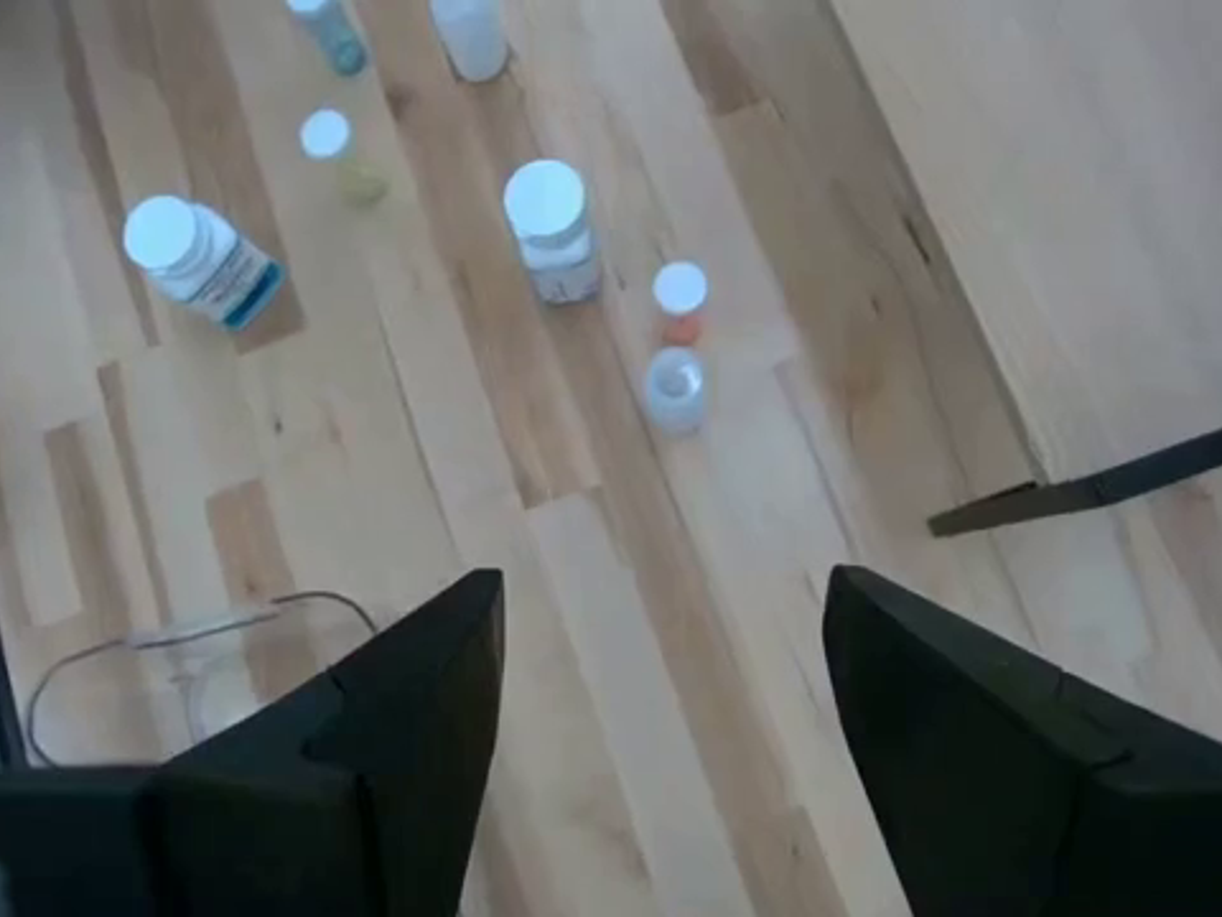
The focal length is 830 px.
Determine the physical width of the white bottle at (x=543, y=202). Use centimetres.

3.5 centimetres

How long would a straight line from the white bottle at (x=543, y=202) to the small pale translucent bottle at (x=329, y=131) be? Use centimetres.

13.4 centimetres

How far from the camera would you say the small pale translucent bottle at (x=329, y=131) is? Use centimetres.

43.8 centimetres

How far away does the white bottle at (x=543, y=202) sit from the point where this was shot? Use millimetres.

395 millimetres

